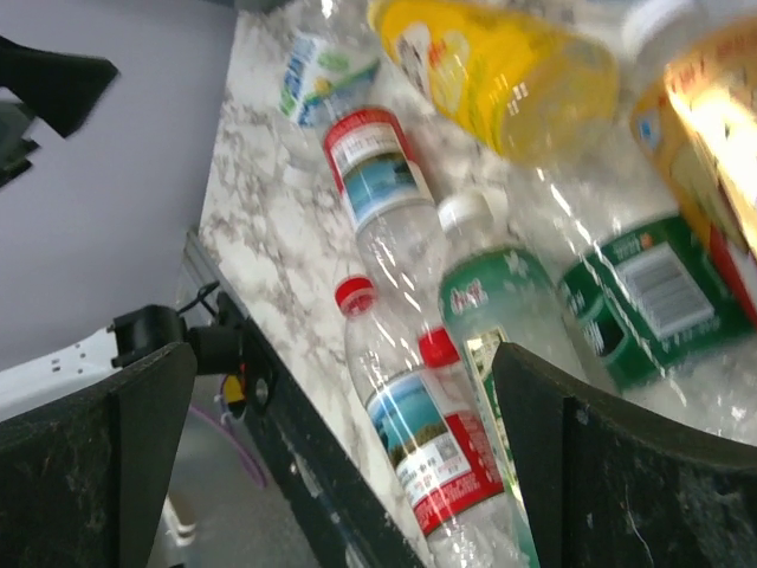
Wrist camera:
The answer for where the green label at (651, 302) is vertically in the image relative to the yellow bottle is down.
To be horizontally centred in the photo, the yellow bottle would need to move left.
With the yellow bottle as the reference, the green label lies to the right in the picture.
